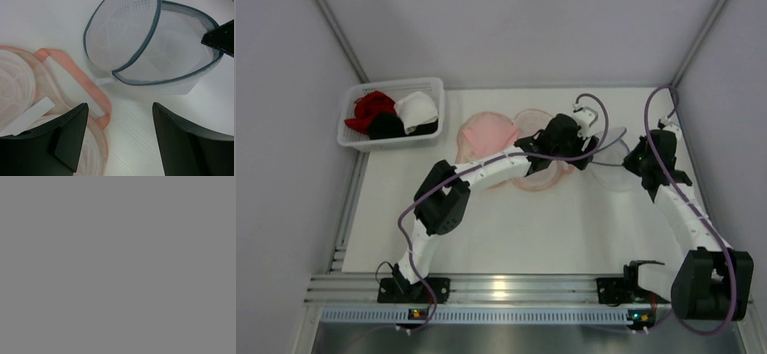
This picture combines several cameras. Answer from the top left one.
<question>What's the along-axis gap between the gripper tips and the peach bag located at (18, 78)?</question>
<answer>roughly 9.0 centimeters</answer>
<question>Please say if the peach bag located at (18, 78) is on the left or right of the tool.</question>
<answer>left</answer>
